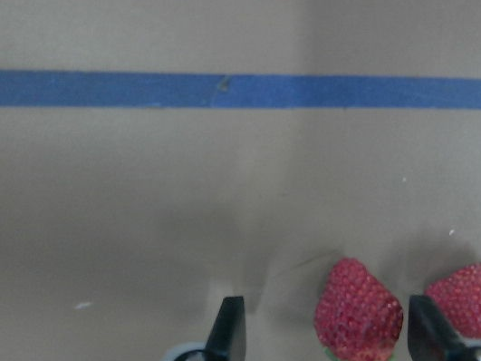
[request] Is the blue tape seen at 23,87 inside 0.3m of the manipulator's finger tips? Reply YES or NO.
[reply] YES
